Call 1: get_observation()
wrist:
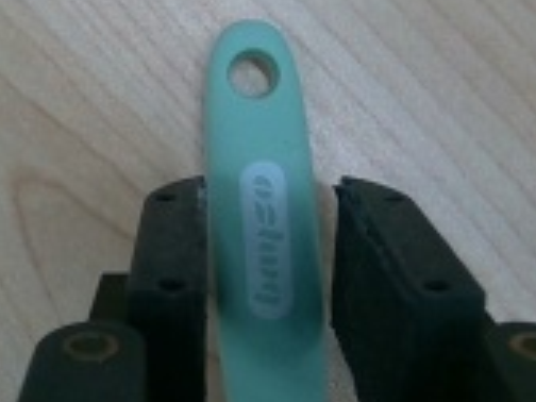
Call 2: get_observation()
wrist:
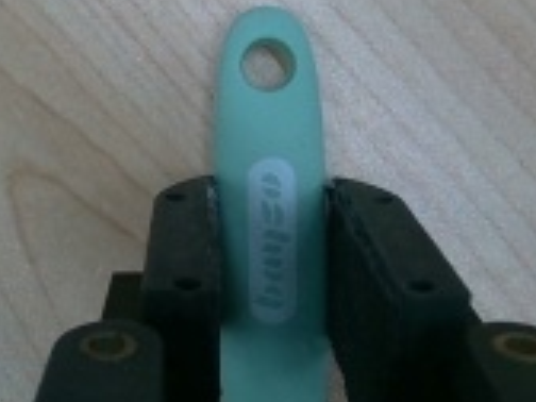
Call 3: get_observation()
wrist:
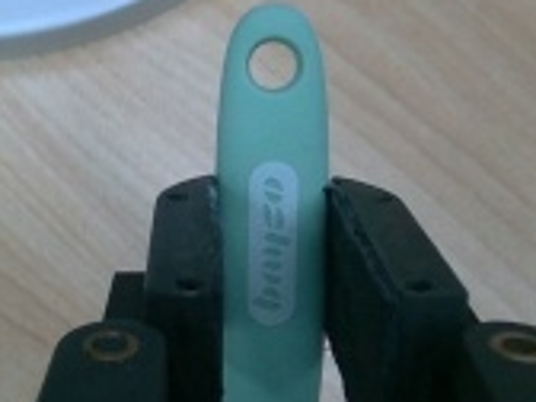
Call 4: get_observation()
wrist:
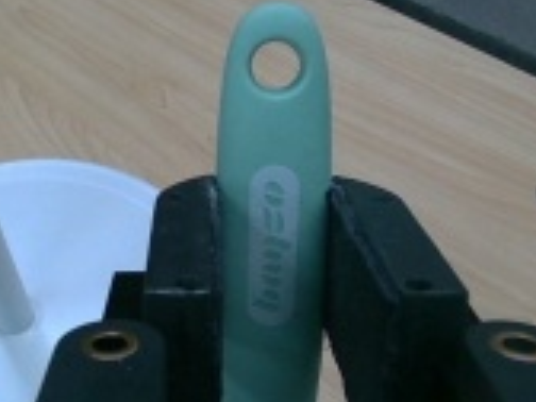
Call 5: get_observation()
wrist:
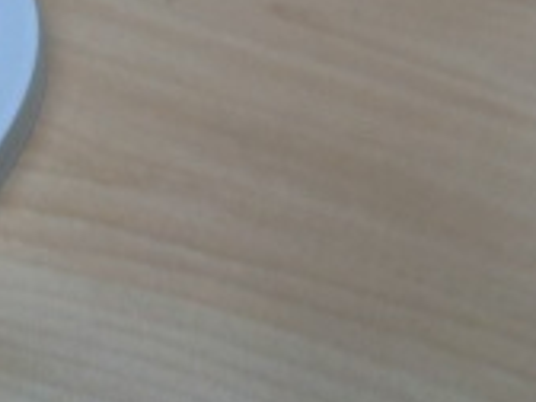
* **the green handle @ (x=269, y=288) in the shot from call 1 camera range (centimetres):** 9.2
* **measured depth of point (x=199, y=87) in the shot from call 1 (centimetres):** 11.2
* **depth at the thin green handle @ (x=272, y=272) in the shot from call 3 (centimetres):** 10.0
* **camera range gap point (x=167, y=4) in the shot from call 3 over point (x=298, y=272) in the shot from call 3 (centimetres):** 8.7
